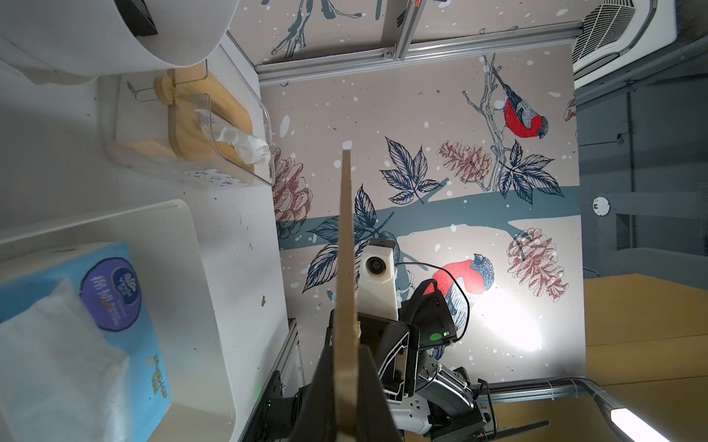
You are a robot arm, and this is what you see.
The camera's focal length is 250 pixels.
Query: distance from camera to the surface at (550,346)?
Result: It's 80.9 centimetres away.
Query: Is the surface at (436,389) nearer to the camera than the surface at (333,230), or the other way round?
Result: The surface at (436,389), it seems.
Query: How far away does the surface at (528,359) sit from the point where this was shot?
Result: That's 81.4 centimetres.
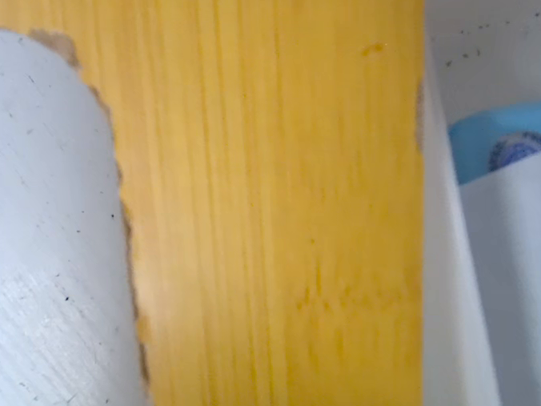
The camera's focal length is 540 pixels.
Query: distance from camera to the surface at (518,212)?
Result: It's 11.0 centimetres away.
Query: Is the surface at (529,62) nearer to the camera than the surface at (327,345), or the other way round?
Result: The surface at (327,345), it seems.
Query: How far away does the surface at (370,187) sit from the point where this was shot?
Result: That's 7.8 centimetres.
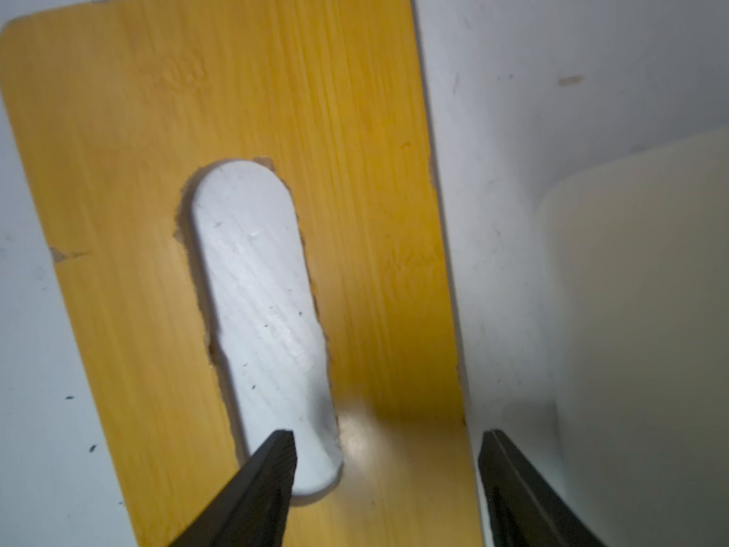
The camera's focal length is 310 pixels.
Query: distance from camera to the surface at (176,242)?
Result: It's 10.4 centimetres away.
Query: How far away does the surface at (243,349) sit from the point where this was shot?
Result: That's 10.8 centimetres.
